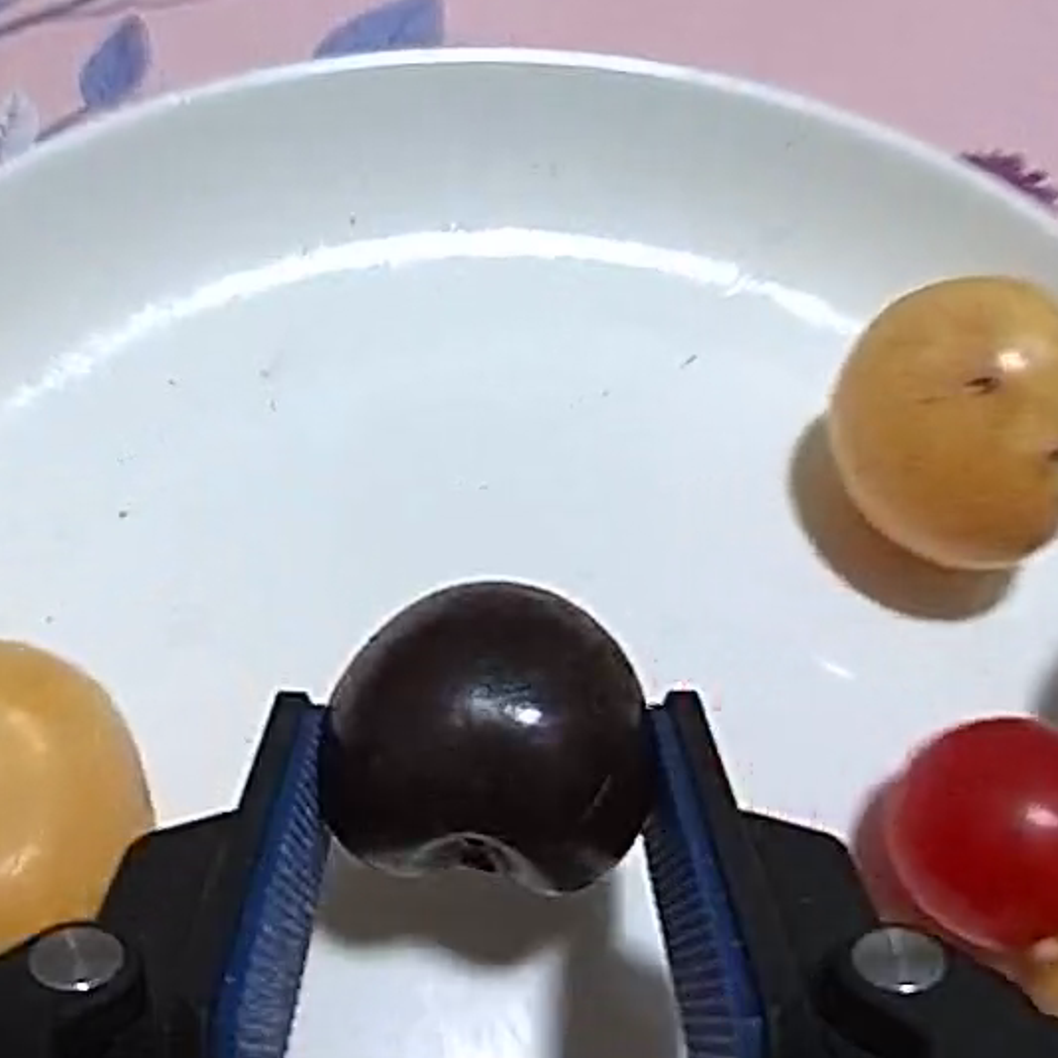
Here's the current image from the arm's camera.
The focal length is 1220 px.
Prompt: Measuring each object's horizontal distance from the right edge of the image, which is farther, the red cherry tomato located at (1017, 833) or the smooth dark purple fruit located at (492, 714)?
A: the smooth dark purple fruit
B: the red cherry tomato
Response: A

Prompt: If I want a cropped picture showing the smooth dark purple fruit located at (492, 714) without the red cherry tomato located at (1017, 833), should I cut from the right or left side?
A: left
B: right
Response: B

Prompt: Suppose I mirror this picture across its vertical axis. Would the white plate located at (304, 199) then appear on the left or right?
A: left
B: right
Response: B

